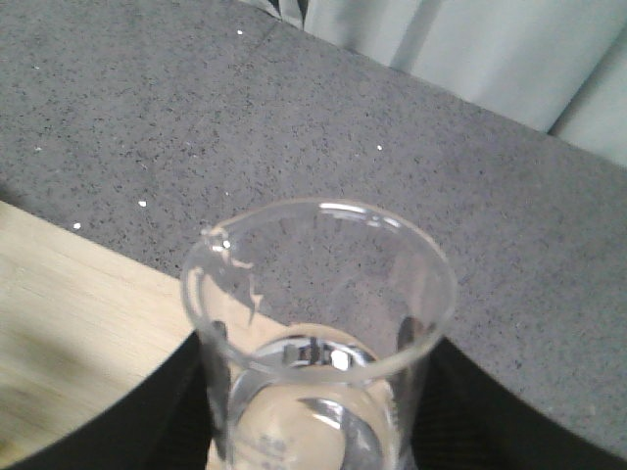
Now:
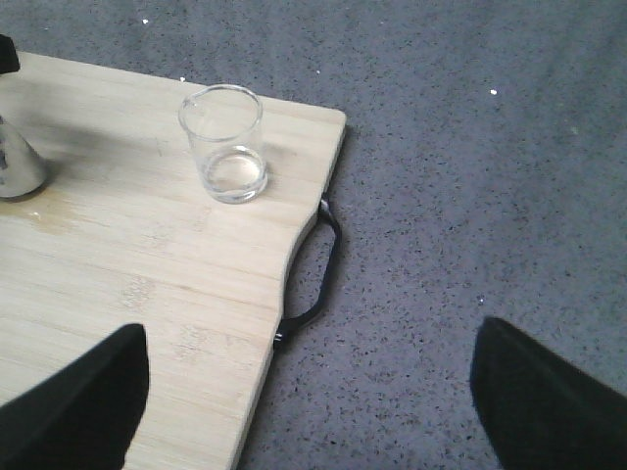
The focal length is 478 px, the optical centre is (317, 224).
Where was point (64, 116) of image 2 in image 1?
[44, 322]
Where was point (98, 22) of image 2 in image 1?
[102, 149]
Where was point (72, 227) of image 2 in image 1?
out of view
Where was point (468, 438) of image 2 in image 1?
out of view
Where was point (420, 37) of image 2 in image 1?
[452, 242]
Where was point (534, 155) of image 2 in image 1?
hidden
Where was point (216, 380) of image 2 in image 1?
out of view
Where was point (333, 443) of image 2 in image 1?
out of view
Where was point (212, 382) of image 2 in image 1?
out of view
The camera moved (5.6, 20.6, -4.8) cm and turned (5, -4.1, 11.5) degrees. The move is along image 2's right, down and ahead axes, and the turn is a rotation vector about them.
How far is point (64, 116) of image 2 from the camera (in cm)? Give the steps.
Match in image 1: (44, 322)
Lens distortion: small
With the camera's turn undone = (44, 322) rotated by (-5, 4.1, -11.5) degrees = (110, 411)
Shift in y = 411 - 116 = 295 px
Pixels from centre = 411 - 224 = 187 px
Depth = (focal length * move down - pixels from centre * move ahead) / shift = (478 * 20.6 - 187 * (-4.8)) / 295 = (9846.8 - (-897.6)) / 295 = 10744.4 / 295 = 36.4 cm
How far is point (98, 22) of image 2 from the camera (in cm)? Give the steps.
Match in image 1: (102, 149)
Lens distortion: small
With the camera's turn undone = (102, 149) rotated by (-5, 4.1, -11.5) degrees = (137, 232)
Shift in y = 232 - 22 = 210 px
Pixels from centre = 232 - 224 = 8 px
Depth = (focal length * move down - pixels from centre * move ahead) / shift = (478 * 20.6 - 8 * (-4.8)) / 210 = (9846.8 - (-38.4)) / 210 = 9885.2 / 210 = 47.1 cm
